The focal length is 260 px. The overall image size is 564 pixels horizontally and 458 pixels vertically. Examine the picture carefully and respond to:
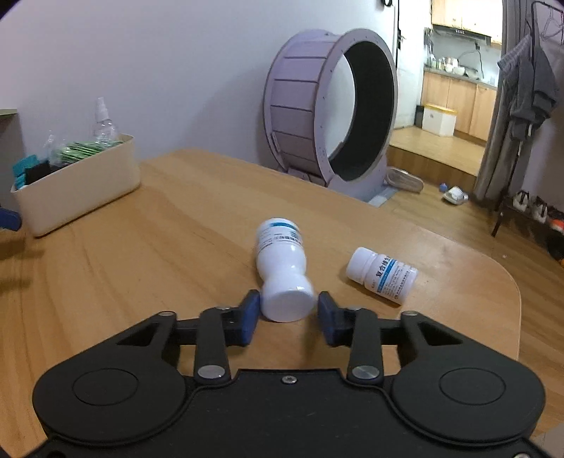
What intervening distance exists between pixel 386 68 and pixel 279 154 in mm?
792

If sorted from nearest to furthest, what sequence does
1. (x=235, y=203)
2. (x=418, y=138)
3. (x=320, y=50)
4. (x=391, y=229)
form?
(x=391, y=229), (x=235, y=203), (x=320, y=50), (x=418, y=138)

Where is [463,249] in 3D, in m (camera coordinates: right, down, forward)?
(0.178, 0.016, 0.226)

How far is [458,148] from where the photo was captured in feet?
6.805

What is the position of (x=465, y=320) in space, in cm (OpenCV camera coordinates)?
(13.1, 6.4, 15.6)

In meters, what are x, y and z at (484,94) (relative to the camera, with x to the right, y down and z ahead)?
(2.254, -1.613, 2.078)

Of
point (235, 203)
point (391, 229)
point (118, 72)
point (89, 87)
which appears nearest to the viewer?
point (391, 229)

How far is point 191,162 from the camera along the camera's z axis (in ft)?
1.356

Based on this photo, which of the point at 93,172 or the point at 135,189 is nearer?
the point at 93,172

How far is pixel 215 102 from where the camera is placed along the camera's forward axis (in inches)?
38.82

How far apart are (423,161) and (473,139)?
1.508m

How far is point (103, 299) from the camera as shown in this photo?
16.5 centimetres

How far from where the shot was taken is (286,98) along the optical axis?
38.00 inches

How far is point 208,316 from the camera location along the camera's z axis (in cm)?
10.0

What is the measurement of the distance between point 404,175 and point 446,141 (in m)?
1.269

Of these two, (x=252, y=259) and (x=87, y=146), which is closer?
(x=252, y=259)

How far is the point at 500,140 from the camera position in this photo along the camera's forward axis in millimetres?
1149

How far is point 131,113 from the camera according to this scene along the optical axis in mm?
750

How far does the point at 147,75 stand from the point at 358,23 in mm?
1483

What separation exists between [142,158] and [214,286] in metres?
0.906

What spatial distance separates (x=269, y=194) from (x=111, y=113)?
2.616ft

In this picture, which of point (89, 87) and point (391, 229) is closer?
point (391, 229)

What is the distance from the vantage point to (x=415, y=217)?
130.1cm
